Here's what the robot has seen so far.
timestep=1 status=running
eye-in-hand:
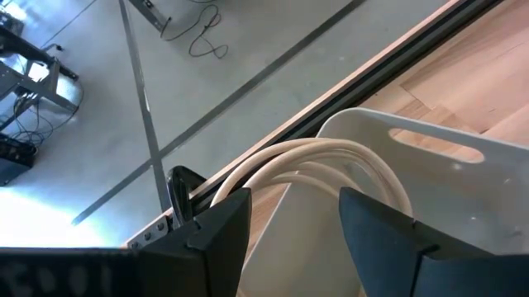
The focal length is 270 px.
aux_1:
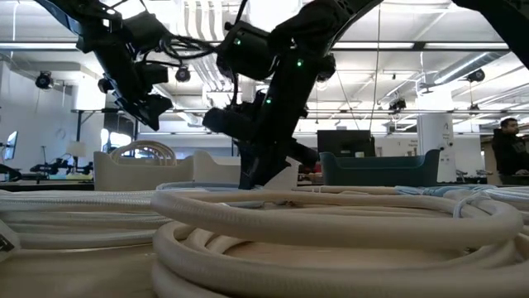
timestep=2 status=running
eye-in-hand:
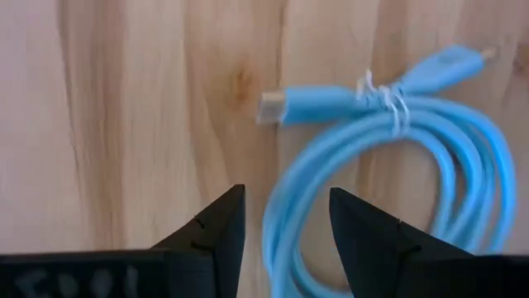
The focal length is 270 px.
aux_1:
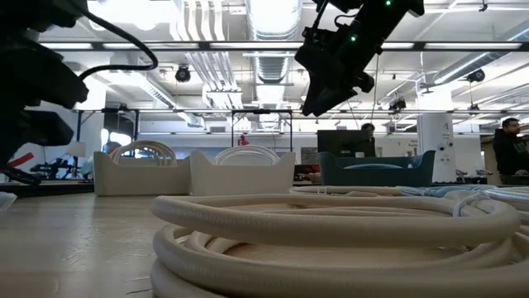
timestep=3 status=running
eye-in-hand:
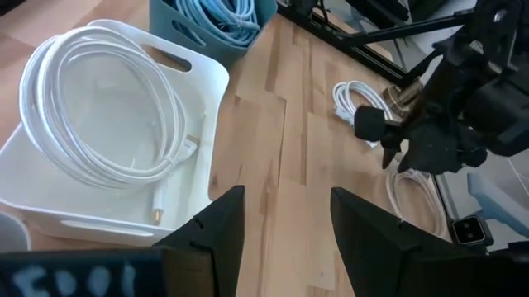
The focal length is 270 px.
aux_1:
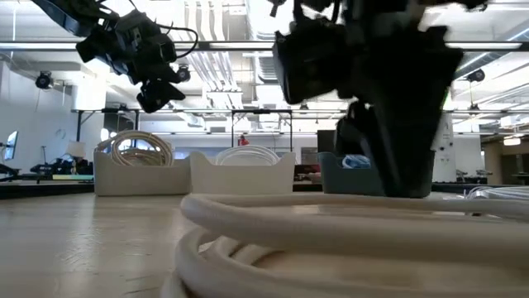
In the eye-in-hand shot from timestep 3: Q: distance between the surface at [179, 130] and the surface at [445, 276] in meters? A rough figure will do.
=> 0.3 m
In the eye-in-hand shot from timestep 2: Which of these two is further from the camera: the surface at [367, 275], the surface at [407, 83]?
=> The surface at [407, 83]
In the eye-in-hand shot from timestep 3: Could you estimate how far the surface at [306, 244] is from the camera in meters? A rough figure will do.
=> 0.3 m
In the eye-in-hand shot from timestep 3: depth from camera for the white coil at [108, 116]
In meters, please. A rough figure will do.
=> 0.3 m
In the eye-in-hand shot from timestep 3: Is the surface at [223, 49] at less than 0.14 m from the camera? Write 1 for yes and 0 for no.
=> 0
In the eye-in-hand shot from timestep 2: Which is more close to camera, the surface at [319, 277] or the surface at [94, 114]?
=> The surface at [94, 114]
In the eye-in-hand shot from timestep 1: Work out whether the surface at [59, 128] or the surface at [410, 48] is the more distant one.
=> The surface at [59, 128]
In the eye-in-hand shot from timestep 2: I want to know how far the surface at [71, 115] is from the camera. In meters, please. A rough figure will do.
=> 0.1 m
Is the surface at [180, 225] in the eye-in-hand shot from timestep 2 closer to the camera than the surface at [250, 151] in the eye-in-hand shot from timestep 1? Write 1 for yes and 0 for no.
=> 1
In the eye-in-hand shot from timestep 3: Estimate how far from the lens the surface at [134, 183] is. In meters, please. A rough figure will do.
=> 0.2 m
